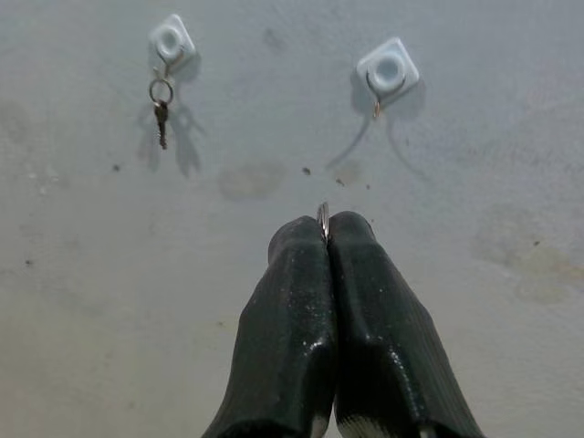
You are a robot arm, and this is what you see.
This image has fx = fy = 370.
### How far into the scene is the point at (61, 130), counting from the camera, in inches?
Its depth is about 18.3 inches.

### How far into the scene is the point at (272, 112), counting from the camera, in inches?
Its depth is about 14.4 inches.

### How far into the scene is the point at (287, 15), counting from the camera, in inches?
Its depth is about 13.1 inches.

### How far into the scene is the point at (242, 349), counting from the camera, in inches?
Its depth is about 2.3 inches.

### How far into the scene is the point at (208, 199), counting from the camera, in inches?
Its depth is about 16.5 inches.

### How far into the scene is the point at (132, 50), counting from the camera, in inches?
Its depth is about 15.6 inches.

